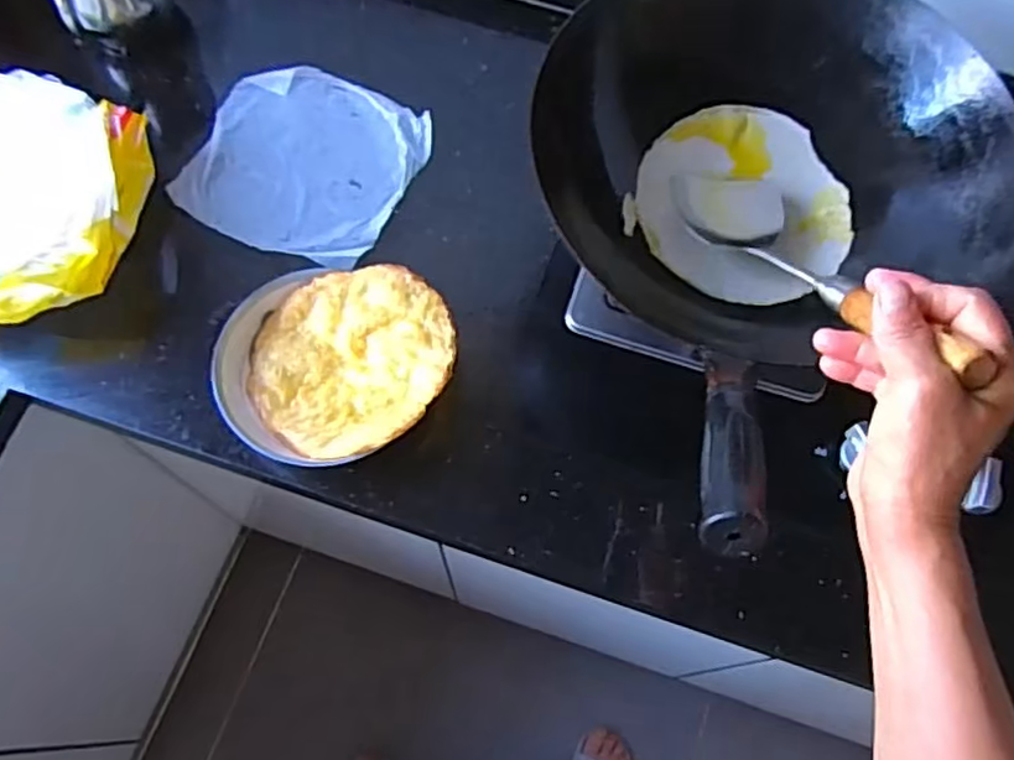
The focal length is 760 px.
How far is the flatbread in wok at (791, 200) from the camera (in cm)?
65.3
